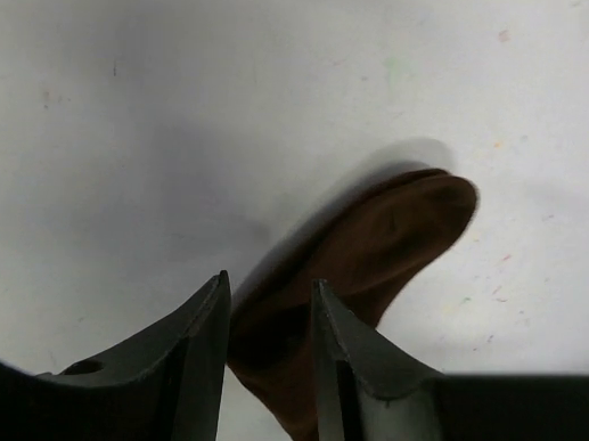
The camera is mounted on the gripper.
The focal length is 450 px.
Q1. can u tell if the dark brown fabric sock is left or right of gripper
A1. right

Q2. would 3 cm of forward travel leave the gripper short of the dark brown fabric sock
Write 1 for yes and 0 for no.
A2. 1

